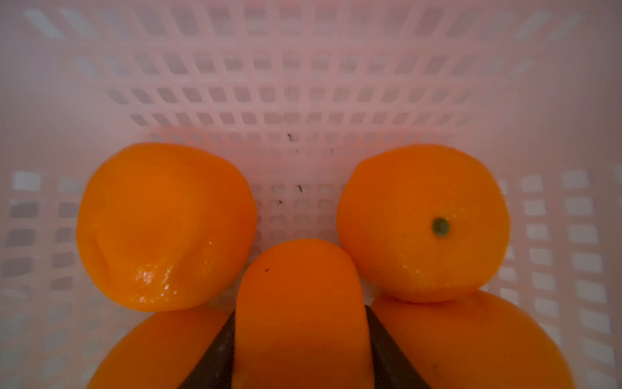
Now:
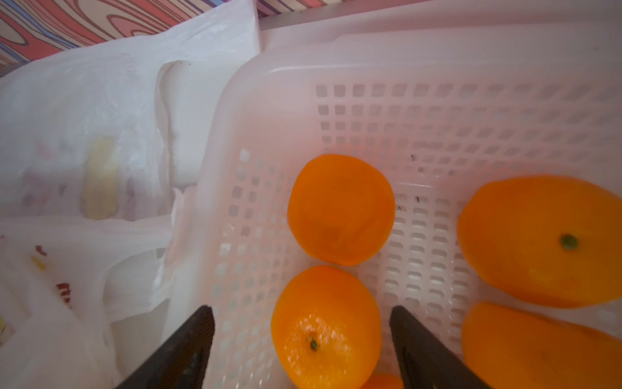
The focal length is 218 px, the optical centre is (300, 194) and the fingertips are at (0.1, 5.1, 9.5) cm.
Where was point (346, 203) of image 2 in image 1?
[161, 220]
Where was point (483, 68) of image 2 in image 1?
out of view
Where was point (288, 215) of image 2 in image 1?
[81, 254]
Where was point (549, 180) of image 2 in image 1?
[417, 150]
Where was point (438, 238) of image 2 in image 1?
[324, 233]
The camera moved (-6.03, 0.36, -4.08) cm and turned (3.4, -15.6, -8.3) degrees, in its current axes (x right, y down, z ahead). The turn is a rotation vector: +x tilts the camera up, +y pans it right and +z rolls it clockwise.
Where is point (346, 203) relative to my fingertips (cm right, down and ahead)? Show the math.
In image 1: (161, 220)
Lens distortion: small
Without the rotation = (161, 220) rotated by (-3.4, 15.6, 8.3) degrees = (230, 215)
Shift in x = 230 − 346 = -116 px
Pixels from centre = 230 − 300 = -70 px
Depth = (focal length × move right − pixels from centre × move ahead) / shift = (218 × (-6.03) − (-70) × (-4.08)) / (-116) = (-1314.54 − 285.6) / (-116) = -1600.14 / (-116) = 13.8 cm
Right of the camera = (x − centre x) × depth / focal length = (346 − 300) × 13.8 / 218 = 2.9 cm
Down from the camera = (y − centre y) × depth / focal length = (203 − 194) × 13.8 / 218 = 0.6 cm
From the fingertips = (right, down, depth) − fingertips = (2.9, 0.6, 13.8) − (0.1, 5.1, 9.5) = (2.8, -4.5, 4.3) cm
Would the fingertips close on that exact spot? no
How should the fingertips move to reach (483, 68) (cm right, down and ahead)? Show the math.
In image 1: out of view, so can't triangulate
Depth by eye ≈ 9.9 cm
Right of the camera ≈ 8.3 cm
Down from the camera ≈ -5.3 cm
From the fingertips = (right, down, depth) − fingertips = (8.3, -5.3, 9.9) − (0.1, 5.1, 9.5) = (8.2, -10.4, 0.4) cm
Would the fingertips close on that exact spot? no
